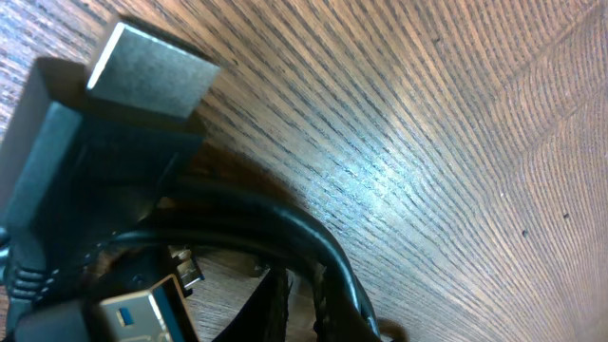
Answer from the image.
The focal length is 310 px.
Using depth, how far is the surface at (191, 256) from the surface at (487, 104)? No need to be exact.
10cm
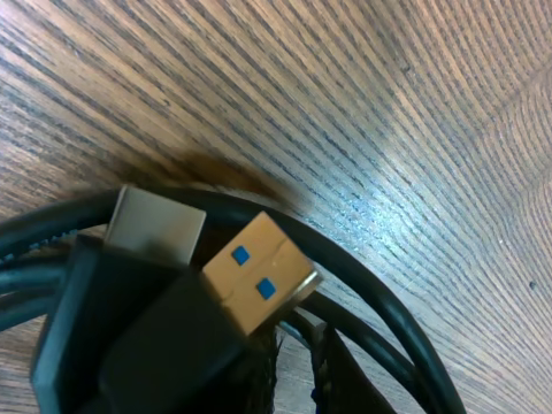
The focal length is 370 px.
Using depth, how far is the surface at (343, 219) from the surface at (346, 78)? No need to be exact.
4cm
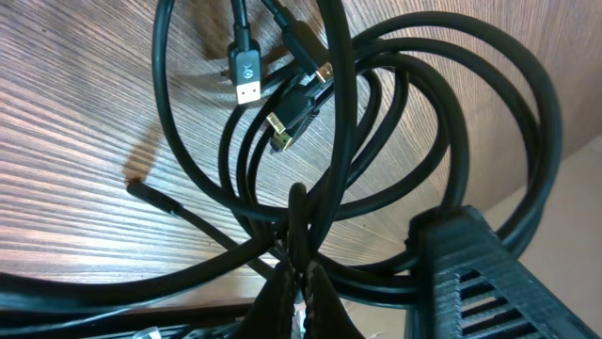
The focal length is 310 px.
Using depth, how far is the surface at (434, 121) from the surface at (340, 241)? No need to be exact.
23cm
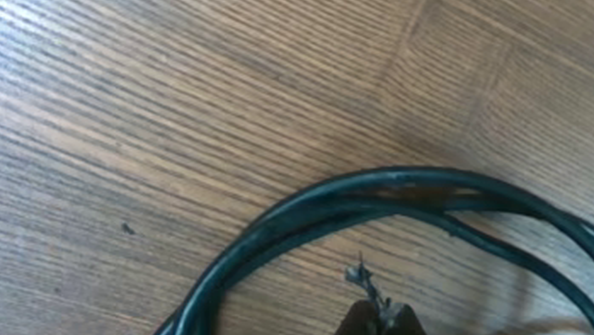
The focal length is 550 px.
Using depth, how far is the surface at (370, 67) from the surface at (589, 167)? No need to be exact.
10cm
